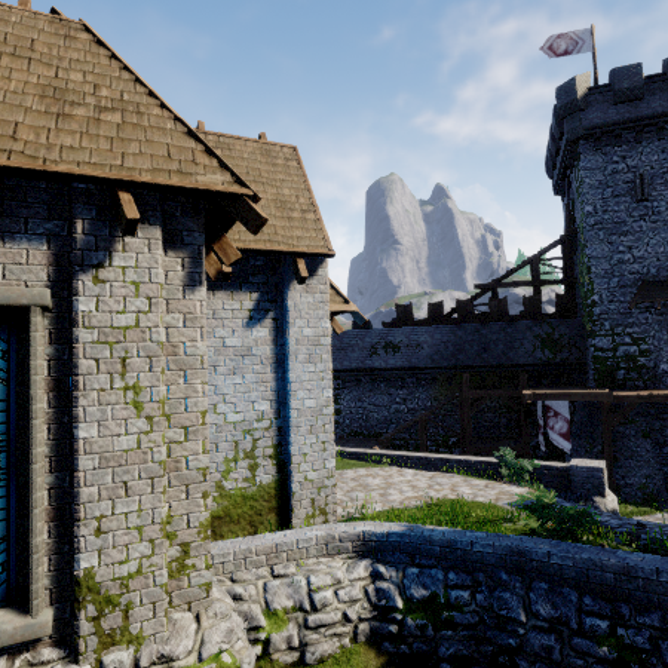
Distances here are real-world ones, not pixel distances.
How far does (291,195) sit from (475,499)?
28.6ft

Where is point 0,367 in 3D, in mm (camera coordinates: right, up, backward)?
(-3884, -393, -5688)

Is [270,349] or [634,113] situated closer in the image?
[270,349]

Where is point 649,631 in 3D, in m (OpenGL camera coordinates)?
(4.30, -4.05, -6.33)

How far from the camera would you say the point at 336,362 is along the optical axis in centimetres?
3167

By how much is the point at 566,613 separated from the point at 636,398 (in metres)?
19.0

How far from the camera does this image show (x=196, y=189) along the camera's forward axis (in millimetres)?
6060

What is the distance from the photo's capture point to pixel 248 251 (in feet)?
30.8

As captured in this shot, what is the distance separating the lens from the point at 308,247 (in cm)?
997

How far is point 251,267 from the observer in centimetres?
990

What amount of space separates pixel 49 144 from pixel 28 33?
260cm

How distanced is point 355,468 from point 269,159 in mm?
10073

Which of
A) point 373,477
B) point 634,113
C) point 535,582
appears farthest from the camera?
point 634,113

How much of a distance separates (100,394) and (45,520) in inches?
61.5

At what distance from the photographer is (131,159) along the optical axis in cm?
600

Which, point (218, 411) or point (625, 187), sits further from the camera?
point (625, 187)

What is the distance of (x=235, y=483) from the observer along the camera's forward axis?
950cm

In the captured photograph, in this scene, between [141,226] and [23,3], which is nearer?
[141,226]

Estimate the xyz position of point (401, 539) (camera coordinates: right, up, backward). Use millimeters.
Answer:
(1190, -3606, -8293)

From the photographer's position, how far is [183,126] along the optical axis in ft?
22.2

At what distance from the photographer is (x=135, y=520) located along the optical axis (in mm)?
5840

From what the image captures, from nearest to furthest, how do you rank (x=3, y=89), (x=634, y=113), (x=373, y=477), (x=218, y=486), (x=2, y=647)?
(x=2, y=647) → (x=3, y=89) → (x=218, y=486) → (x=373, y=477) → (x=634, y=113)

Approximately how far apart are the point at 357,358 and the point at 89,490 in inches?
1024
